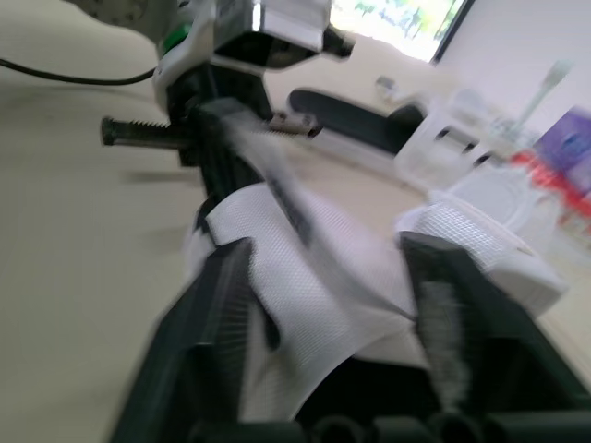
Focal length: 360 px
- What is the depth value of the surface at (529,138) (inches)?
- It's 20.5 in away.
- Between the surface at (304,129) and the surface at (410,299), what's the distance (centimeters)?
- About 15.8 cm, straight-line.
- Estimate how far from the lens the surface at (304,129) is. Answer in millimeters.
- 237 mm from the camera.
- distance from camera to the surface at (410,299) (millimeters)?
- Approximately 106 mm.
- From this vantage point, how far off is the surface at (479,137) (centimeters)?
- Roughly 30.8 cm.
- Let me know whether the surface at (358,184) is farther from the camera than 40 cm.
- no
